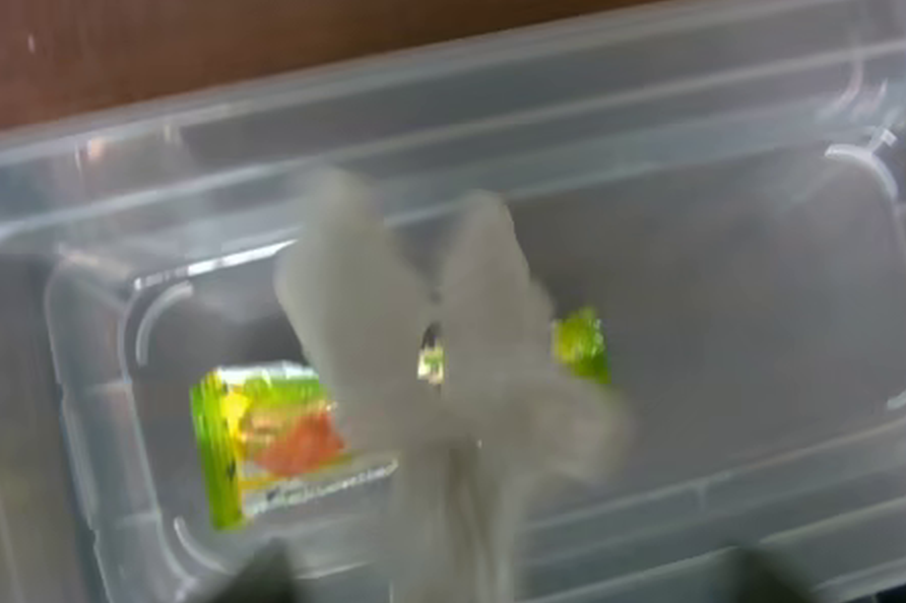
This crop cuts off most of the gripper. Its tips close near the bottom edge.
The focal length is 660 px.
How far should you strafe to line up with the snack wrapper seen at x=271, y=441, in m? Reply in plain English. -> Lining my fingers up with the snack wrapper seen at x=271, y=441 takes a sideways move of 0.072 m left.
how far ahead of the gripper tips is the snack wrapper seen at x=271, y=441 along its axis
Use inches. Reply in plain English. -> The forward offset of the snack wrapper seen at x=271, y=441 from the gripper's fingertips along the gripper's axis is 3.8 in.
